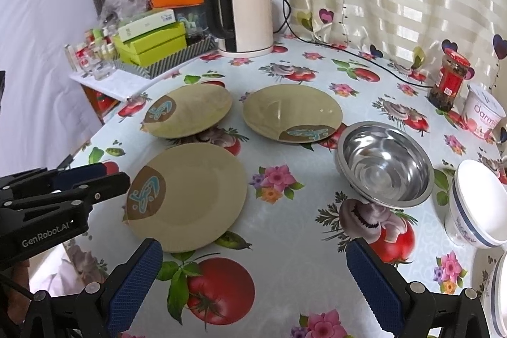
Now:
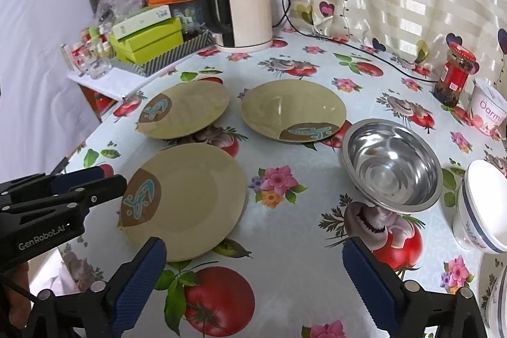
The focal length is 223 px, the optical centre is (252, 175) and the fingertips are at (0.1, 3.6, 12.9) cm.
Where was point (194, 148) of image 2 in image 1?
[197, 148]
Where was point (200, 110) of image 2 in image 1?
[203, 112]
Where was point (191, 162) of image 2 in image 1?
[195, 160]
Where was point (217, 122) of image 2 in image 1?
[219, 123]
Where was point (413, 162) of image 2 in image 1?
[406, 161]
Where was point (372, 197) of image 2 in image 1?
[366, 193]
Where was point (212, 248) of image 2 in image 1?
[214, 240]
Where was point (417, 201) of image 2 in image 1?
[409, 197]
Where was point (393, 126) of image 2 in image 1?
[387, 128]
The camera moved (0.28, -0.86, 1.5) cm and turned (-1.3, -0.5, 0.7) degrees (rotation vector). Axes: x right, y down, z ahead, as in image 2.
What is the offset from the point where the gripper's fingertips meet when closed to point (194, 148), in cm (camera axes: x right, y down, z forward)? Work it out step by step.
Same point in image 1: (197, 148)
Lens distortion: small
Without the rotation = (197, 148) rotated by (1.3, 0.5, -0.7) degrees = (199, 144)
Parallax in x = 199 − 194 = 5 px, too small to triangulate
Depth by eye ≈ 27.2 cm
Right of the camera ≈ -7.3 cm
Down from the camera ≈ -3.4 cm
From the fingertips = (right, down, depth) − fingertips = (-7.3, -3.4, 27.2) − (0.1, 3.6, 12.9) = (-7.4, -7.0, 14.3) cm
Between the fingers? no
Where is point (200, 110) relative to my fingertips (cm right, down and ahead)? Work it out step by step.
Same point in image 1: (203, 112)
Lens distortion: small
Without the rotation = (203, 112) rotated by (1.3, 0.5, -0.7) degrees = (204, 107)
Parallax in x = 204 − 200 = 4 px, too small to triangulate
Depth by eye ≈ 32.6 cm
Right of the camera ≈ -8.0 cm
Down from the camera ≈ -10.0 cm
From the fingertips = (right, down, depth) − fingertips = (-8.0, -10.0, 32.6) − (0.1, 3.6, 12.9) = (-8.1, -13.6, 19.7) cm
Between the fingers? no
